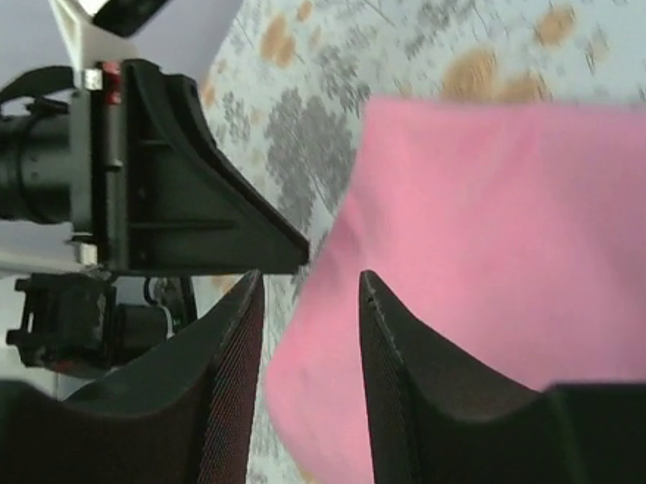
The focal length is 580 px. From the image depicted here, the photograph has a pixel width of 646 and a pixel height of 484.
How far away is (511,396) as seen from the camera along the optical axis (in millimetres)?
71

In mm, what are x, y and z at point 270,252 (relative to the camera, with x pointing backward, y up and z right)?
(-273, -5, -25)

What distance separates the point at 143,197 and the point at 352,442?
16.9 cm

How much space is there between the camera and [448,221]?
0.282 meters

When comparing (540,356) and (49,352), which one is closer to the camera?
(540,356)

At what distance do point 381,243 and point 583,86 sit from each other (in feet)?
0.418

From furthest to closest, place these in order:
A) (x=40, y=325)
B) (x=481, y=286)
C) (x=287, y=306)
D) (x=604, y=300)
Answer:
(x=40, y=325) > (x=287, y=306) > (x=481, y=286) > (x=604, y=300)

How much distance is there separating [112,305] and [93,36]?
328 millimetres

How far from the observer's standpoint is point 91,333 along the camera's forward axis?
19.56 inches

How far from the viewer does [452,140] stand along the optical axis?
28.6 centimetres

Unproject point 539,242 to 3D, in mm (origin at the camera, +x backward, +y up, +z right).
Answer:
(-236, 0, 88)

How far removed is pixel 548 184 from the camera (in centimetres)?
23.6

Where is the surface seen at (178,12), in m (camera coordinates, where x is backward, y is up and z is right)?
(-0.653, 0.266, -0.167)

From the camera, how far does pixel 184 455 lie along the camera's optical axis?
0.205ft

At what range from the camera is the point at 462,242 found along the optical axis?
0.891ft

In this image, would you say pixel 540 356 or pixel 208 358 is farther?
pixel 540 356

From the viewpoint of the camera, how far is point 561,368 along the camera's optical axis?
0.722 ft

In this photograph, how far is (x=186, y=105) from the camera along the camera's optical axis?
0.938 feet

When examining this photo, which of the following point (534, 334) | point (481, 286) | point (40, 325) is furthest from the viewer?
point (40, 325)

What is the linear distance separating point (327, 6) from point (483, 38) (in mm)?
190

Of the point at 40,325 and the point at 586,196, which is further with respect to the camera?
the point at 40,325

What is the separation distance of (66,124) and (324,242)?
0.599 feet

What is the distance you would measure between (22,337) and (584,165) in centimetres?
44.0
